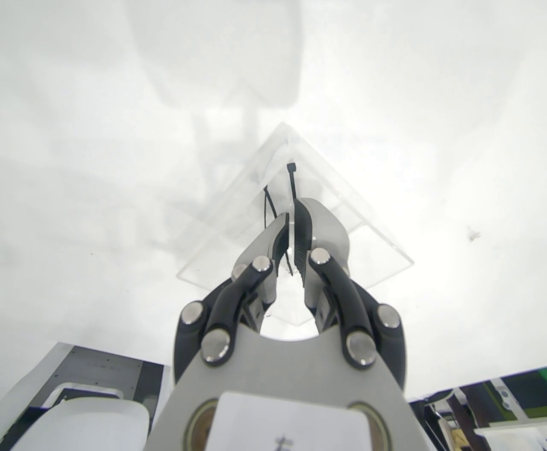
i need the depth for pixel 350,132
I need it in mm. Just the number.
104
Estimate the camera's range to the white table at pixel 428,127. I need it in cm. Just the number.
10.5
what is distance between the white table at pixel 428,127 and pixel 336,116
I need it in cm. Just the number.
5.2
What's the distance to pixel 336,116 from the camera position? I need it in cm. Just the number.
9.9
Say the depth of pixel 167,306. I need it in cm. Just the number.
19.0
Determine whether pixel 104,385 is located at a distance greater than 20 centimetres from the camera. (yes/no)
yes
